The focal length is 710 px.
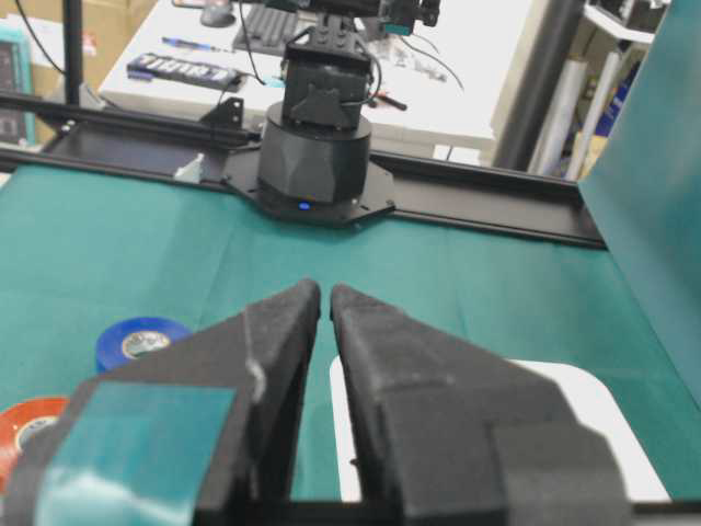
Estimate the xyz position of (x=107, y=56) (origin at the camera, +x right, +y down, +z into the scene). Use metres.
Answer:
(-0.783, -0.713, 2.343)

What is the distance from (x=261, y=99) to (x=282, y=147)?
62.4cm

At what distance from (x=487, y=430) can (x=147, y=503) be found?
39 millimetres

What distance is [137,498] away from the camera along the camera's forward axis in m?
0.078

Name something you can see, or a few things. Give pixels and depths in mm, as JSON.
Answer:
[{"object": "blue roll", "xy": [136, 341], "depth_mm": 546}]

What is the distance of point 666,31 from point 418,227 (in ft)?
1.254

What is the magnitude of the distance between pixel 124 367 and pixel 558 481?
56 millimetres

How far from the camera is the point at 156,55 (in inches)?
59.64

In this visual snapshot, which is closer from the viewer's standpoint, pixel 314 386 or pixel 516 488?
pixel 516 488

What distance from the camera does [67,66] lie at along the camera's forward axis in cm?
97.4

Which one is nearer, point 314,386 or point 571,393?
point 571,393

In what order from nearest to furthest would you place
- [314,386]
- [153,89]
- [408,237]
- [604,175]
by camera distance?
[314,386] → [408,237] → [604,175] → [153,89]

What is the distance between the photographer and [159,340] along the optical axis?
552 mm

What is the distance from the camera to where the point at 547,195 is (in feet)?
3.366

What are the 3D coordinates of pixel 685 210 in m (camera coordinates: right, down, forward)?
(0.356, -0.065, 0.745)

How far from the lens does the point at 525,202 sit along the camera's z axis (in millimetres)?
989

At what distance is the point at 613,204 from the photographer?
3.079ft

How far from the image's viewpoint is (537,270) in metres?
0.816
